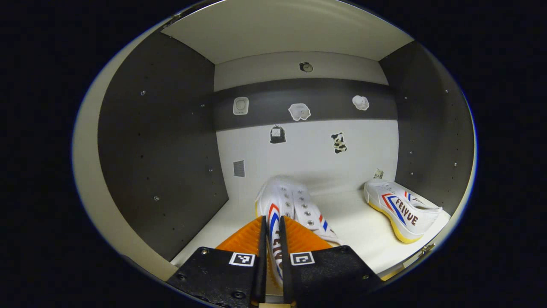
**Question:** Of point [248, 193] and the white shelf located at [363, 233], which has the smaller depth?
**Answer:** white shelf located at [363, 233]

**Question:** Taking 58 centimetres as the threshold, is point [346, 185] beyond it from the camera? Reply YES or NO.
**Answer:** NO

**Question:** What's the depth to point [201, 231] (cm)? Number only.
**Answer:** 19.5

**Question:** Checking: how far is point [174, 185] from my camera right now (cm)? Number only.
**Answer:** 16.2

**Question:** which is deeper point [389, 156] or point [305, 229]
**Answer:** point [389, 156]

